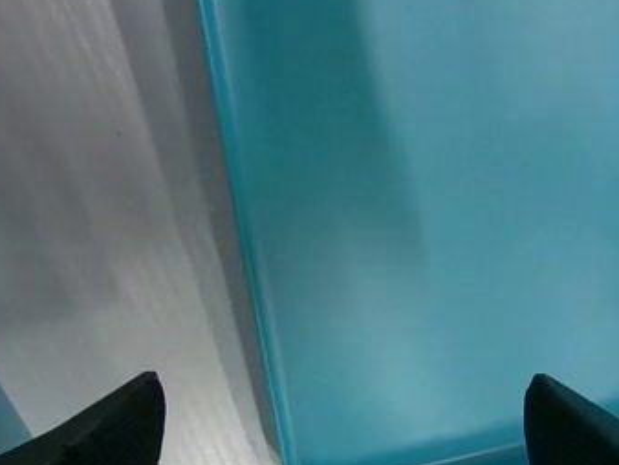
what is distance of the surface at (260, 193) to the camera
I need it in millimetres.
About 172 mm.

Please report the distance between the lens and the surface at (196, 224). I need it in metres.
About 0.169 m.

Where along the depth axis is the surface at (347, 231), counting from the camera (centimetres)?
About 18.3 cm.

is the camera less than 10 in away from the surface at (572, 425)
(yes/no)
Yes.

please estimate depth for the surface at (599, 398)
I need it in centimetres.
About 24.3 cm.

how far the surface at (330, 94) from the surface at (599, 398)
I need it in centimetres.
About 15.3 cm.

